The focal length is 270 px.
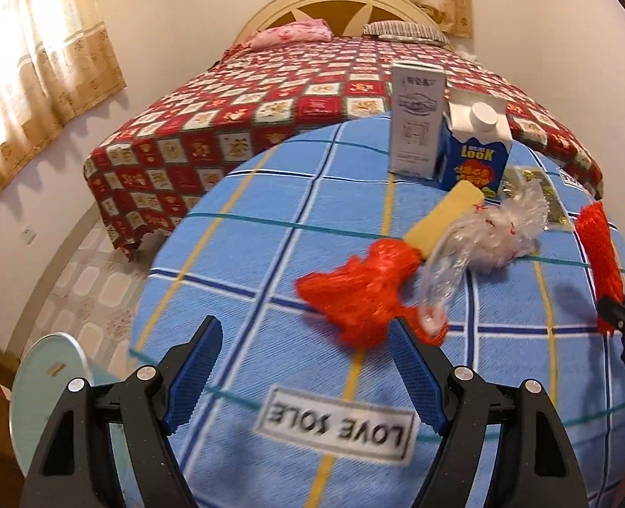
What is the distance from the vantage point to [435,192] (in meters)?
0.252

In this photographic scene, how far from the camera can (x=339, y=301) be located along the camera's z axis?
0.164 metres

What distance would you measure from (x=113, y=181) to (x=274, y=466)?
1003 millimetres

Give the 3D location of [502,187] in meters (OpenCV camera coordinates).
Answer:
(0.232, -0.080, 0.260)

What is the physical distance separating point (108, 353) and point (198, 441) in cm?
105.3

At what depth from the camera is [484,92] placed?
0.512 m

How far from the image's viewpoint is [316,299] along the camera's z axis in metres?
0.169

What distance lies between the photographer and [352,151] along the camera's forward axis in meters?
0.325

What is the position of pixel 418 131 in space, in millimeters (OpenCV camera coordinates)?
(113, -129, 248)

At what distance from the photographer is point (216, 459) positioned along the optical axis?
121 mm

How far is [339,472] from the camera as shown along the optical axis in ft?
0.387

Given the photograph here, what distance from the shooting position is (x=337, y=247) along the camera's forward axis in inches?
9.06

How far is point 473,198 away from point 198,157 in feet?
2.089

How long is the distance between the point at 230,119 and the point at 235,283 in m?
0.474

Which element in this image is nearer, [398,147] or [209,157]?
[398,147]

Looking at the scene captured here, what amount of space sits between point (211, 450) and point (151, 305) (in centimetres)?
13.4

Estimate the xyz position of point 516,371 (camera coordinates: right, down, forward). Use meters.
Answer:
(0.148, 0.085, 0.138)

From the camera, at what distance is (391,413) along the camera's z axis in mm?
141

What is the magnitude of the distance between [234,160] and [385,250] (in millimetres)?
540

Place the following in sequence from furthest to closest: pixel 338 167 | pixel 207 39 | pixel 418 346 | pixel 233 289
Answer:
pixel 207 39 > pixel 338 167 > pixel 233 289 > pixel 418 346

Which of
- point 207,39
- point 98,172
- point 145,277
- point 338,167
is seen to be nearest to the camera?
point 338,167

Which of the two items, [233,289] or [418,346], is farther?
[233,289]
